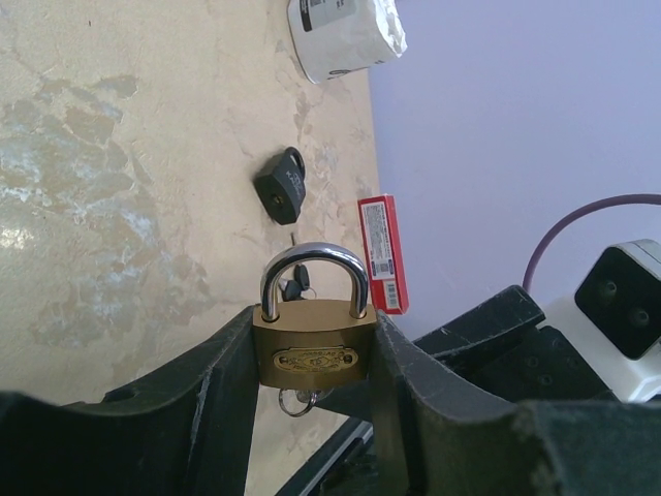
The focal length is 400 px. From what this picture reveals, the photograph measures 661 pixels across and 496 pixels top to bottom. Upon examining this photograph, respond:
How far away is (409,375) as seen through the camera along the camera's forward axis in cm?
8.5

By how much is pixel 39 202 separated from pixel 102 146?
5.3cm

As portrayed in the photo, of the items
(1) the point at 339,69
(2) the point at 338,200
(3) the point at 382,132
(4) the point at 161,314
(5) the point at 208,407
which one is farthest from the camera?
(3) the point at 382,132

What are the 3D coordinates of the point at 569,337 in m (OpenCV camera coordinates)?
(0.117, 0.043, 0.202)

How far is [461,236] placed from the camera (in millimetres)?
744

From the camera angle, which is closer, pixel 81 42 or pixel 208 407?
pixel 208 407

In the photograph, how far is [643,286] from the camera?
17.6 centimetres

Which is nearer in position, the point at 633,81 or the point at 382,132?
the point at 633,81

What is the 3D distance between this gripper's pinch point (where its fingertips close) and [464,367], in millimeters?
90

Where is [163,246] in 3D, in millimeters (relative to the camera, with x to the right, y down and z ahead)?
(-118, -3, 273)

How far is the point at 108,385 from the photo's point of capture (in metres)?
0.227

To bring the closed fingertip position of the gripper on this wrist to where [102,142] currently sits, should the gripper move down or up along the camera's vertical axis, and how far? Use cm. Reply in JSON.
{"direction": "up", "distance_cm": 9.0}

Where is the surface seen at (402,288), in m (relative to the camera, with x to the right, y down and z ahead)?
(0.104, 0.060, 0.643)

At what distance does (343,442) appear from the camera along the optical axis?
49.7 cm

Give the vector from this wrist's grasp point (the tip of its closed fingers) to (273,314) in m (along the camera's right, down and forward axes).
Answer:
(-0.012, -0.005, -0.024)

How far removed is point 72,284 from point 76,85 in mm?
113

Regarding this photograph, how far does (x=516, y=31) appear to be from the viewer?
2.291ft

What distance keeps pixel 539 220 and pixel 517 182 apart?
76 mm

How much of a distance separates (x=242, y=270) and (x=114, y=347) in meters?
0.133

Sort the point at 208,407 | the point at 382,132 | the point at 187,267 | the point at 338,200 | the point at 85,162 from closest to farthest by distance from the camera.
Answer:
the point at 208,407 → the point at 85,162 → the point at 187,267 → the point at 338,200 → the point at 382,132

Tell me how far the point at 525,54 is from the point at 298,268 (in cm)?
57.8

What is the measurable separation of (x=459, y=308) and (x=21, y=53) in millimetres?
698

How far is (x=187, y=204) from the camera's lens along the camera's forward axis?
0.976 feet

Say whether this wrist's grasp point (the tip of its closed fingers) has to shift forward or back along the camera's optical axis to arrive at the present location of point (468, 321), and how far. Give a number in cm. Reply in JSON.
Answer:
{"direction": "forward", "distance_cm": 4.8}

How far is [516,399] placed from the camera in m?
0.189

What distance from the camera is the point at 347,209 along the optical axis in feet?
1.939

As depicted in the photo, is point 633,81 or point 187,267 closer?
point 187,267
